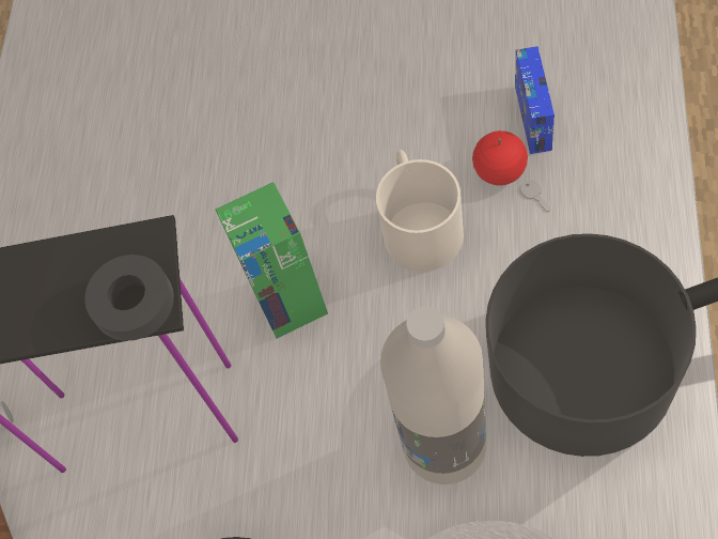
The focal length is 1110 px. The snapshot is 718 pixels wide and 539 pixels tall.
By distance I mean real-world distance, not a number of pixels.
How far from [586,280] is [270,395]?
0.36 meters

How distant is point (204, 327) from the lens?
1129 mm

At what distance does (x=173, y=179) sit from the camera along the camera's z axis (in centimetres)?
135.1

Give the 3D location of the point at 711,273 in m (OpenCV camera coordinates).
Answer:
(0.664, 0.007, 2.101)

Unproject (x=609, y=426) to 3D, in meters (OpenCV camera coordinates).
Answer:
(0.236, 0.147, 1.045)

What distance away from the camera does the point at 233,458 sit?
1.18 meters

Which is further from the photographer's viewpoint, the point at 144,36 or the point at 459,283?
the point at 144,36

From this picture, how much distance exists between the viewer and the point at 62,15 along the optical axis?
1.49m

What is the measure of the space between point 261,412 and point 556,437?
12.51 inches

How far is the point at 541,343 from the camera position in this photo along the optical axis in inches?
47.01

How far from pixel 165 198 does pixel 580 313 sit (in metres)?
0.51

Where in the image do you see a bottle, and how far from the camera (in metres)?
(437, 395), 0.927 metres

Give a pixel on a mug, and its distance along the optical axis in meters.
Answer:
[420,208], 1.287 meters

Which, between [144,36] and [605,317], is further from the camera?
[144,36]

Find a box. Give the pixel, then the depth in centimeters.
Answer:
(534, 99), 125.0 centimeters

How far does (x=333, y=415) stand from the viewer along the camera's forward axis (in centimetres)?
118.9

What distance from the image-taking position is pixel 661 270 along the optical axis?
110.4 cm

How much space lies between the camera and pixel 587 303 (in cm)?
120.9

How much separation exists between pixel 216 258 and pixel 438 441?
0.41m
